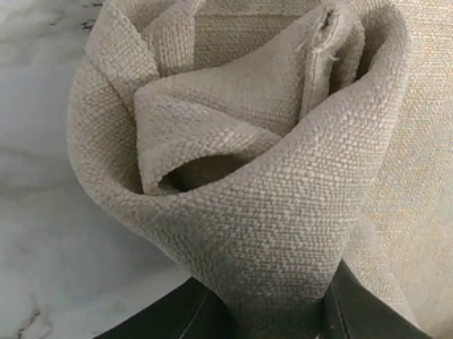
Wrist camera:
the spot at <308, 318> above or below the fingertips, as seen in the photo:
Below.
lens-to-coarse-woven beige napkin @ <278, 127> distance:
11.2cm.
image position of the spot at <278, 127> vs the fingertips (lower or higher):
Higher.
